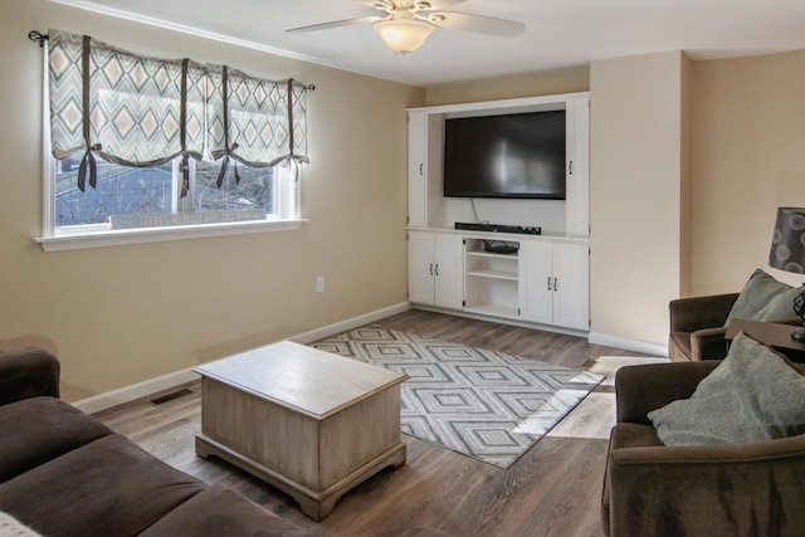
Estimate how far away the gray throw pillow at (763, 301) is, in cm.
280.3
